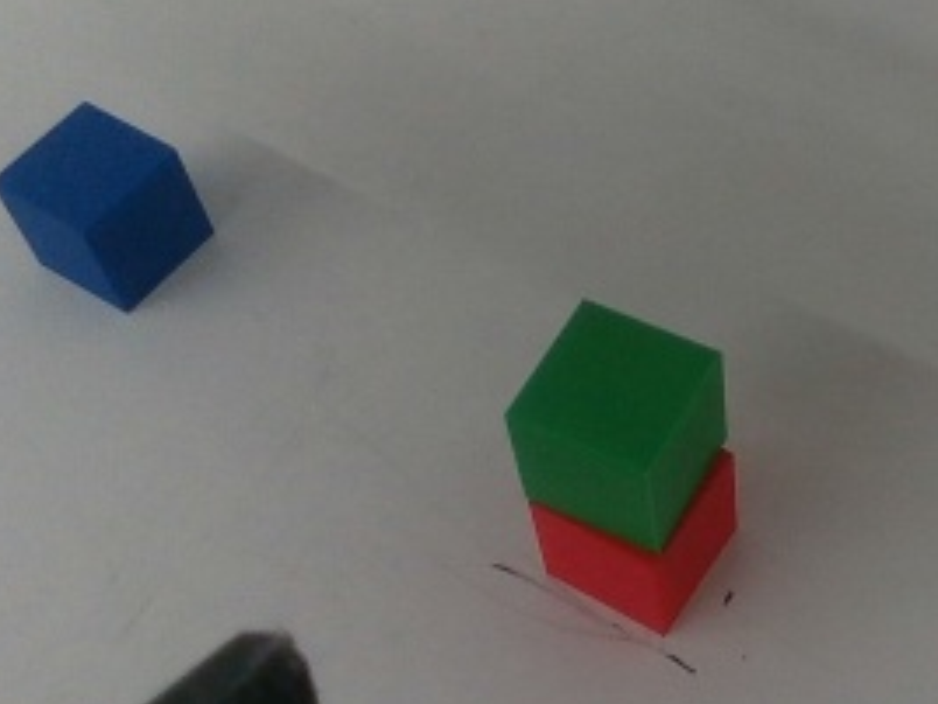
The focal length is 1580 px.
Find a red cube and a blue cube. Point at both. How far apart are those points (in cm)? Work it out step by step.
Red cube: pixel (652, 583), depth ≈ 51.3 cm
Blue cube: pixel (99, 204), depth ≈ 59.7 cm
Offset across the image ≈ 24.7 cm
Depth offset = 59.7 - 51.3 = 8.4 cm
Distance = sqrt(offset across the image^2 + depth offset^2) = sqrt(24.7^2 + 8.4^2) = 26.1 cm
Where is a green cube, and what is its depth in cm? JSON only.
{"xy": [617, 418], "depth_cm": 47.0}
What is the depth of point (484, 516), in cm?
56.9
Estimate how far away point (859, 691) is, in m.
0.52
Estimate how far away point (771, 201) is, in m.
0.65
